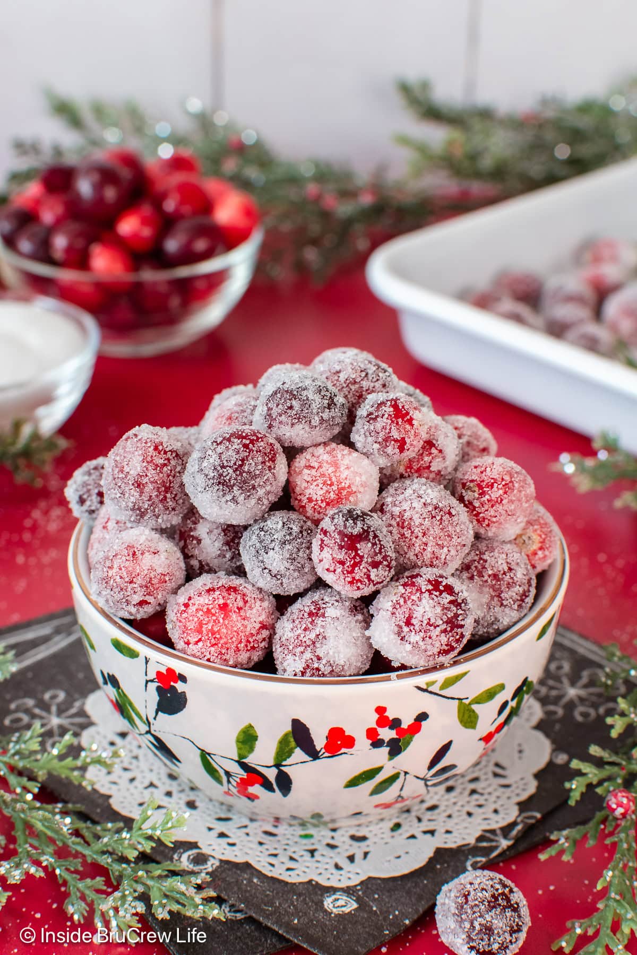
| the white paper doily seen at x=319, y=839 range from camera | 10.3 in |
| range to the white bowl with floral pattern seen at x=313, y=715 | 9.4 in |
